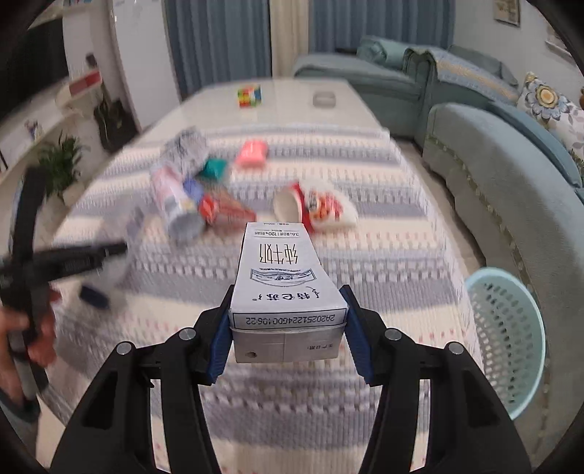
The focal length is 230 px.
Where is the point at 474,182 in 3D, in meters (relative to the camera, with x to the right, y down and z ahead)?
(0.690, -0.205, 0.622)

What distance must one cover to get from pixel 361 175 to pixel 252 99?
0.455m

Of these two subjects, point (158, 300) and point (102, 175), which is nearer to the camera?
point (158, 300)

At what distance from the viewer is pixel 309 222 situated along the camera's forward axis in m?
0.228

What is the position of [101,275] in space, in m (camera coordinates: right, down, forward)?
(-0.235, 0.048, 0.201)

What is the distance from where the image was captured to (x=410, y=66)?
0.909 meters

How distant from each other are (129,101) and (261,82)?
1427mm

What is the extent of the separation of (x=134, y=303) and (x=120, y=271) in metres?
0.053

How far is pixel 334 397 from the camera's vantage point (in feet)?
0.468

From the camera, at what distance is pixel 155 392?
137mm

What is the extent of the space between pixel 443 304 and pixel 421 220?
0.387 ft

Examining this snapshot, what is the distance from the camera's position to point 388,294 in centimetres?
19.8

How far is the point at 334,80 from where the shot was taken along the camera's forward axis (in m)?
0.841

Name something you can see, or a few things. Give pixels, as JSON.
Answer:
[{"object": "sofa", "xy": [510, 182]}, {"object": "light blue basket", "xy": [507, 339]}]

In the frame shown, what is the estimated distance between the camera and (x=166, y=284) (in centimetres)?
21.3

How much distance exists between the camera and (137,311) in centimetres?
19.1

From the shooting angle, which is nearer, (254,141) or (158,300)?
(158,300)

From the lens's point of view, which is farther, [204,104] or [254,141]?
[204,104]
